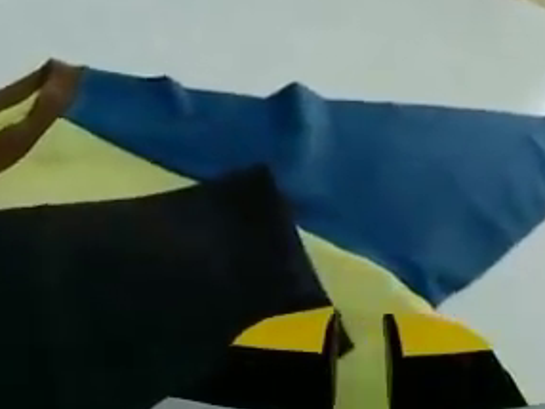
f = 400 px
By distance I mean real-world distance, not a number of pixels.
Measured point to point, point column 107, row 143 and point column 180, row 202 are 0.045 m apart.
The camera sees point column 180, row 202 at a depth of 0.166 m.
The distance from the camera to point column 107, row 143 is 0.173 m.
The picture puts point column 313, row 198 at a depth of 0.188 m.
